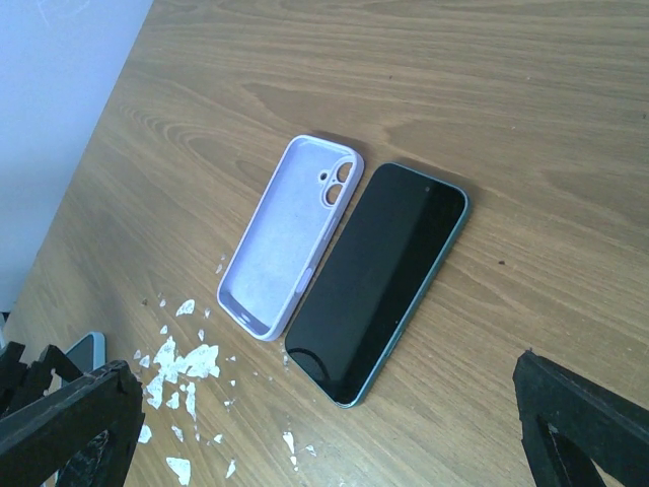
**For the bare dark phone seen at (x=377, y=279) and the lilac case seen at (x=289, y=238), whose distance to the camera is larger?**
lilac case

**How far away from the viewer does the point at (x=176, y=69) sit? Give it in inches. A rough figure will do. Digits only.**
20

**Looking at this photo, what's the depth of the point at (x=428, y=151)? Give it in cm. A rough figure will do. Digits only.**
25

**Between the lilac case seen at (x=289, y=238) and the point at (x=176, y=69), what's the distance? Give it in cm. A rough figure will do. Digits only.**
33

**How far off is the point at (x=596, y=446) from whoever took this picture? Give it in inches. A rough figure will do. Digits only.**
3

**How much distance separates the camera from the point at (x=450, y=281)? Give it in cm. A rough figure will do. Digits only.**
22

